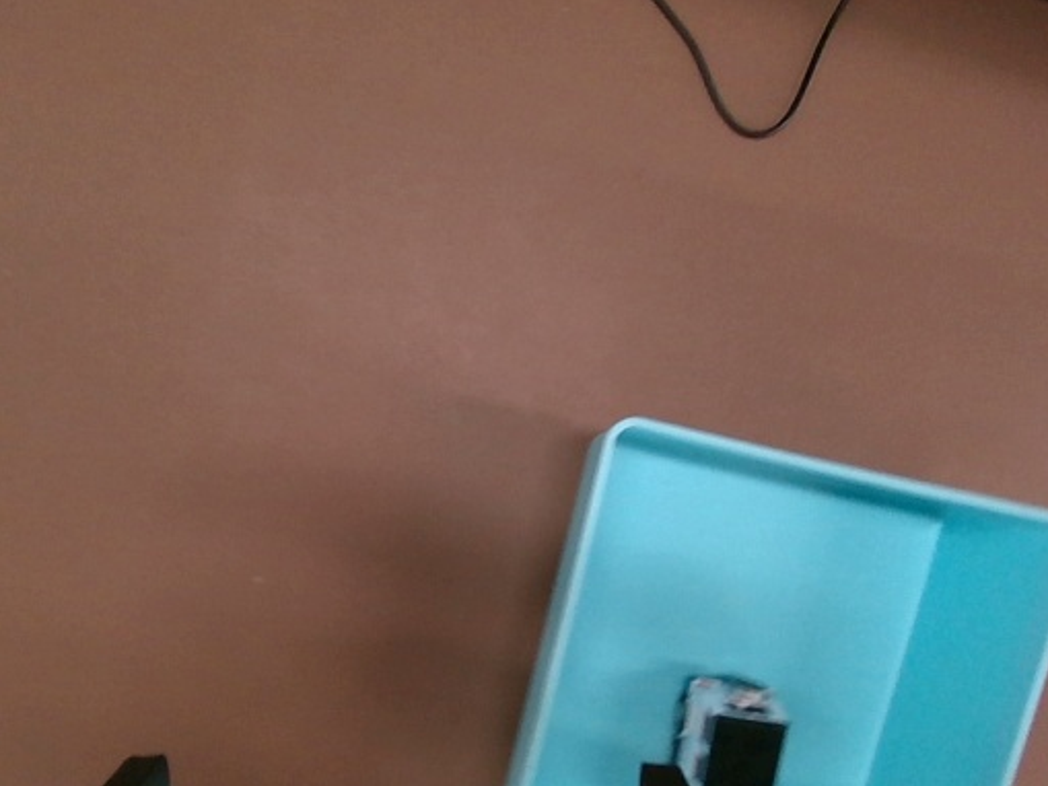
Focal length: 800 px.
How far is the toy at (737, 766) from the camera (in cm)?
44.4
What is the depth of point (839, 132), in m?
0.460
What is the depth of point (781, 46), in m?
0.455
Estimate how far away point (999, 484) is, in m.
0.482
